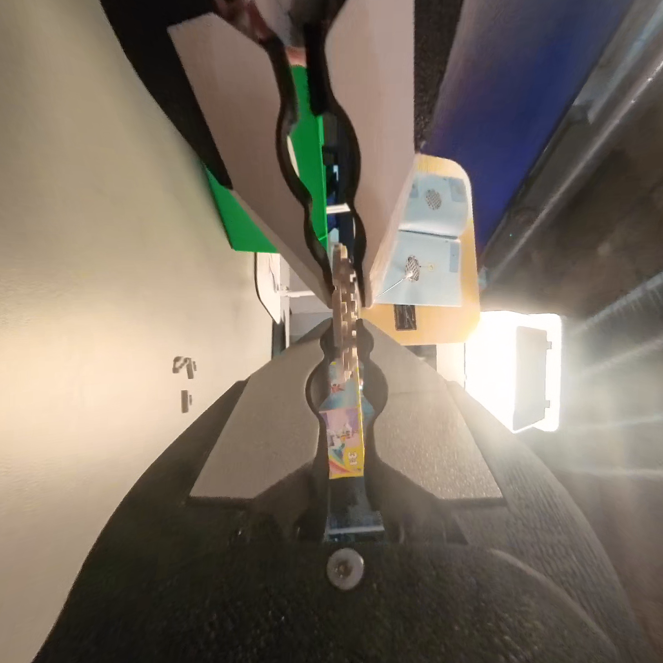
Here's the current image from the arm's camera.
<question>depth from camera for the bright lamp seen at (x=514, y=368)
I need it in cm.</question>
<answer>49.7 centimeters</answer>
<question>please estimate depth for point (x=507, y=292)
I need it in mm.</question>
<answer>3842 millimeters</answer>
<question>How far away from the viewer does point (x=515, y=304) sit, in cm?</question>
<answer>375.1 centimeters</answer>
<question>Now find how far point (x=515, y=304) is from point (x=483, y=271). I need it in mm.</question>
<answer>562 millimeters</answer>
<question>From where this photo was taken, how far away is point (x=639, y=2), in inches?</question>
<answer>73.4 inches</answer>
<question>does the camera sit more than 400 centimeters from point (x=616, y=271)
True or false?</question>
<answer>false</answer>
